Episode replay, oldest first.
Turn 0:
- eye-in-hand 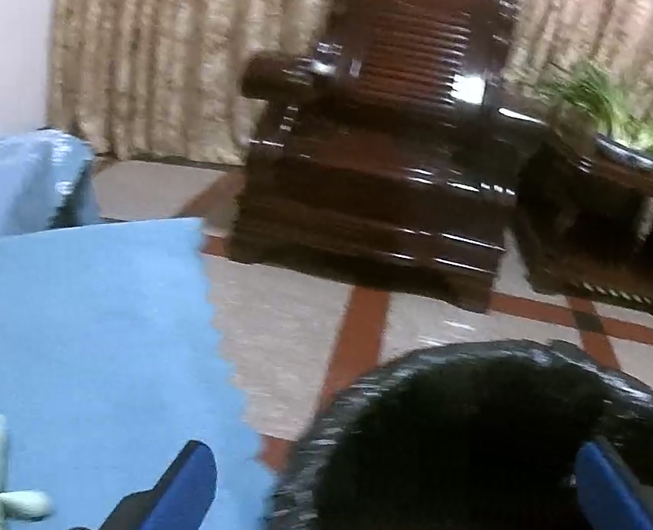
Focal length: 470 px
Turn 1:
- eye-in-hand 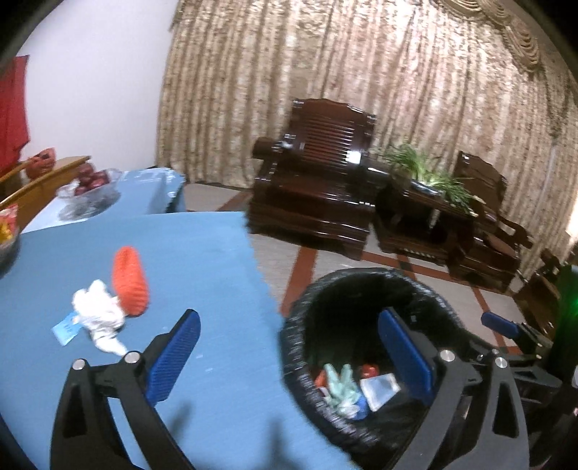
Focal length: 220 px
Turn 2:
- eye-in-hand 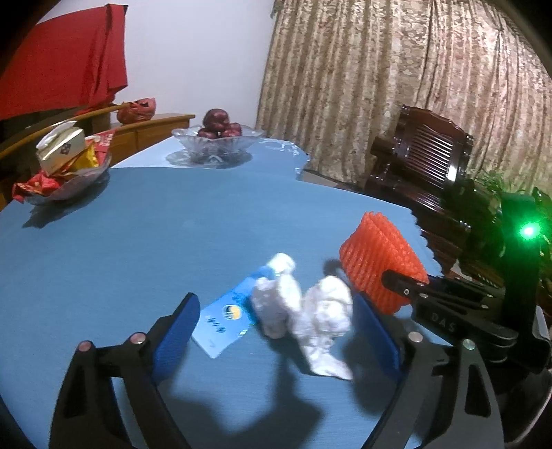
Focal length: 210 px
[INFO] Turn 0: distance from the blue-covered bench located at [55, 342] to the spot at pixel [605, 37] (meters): 2.03
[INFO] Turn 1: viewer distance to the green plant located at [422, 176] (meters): 1.36
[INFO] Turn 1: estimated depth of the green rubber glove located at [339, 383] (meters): 0.41
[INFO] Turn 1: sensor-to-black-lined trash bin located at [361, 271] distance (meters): 0.41
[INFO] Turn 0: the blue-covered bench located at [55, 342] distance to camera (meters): 0.35
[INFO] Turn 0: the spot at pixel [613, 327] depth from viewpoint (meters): 1.32
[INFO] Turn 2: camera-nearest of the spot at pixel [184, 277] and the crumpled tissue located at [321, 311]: crumpled tissue located at [321, 311]
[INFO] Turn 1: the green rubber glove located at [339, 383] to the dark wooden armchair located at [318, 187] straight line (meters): 1.24
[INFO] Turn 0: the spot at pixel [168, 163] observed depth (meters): 2.16
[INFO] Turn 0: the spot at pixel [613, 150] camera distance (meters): 1.28
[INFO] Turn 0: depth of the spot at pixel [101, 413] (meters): 0.30
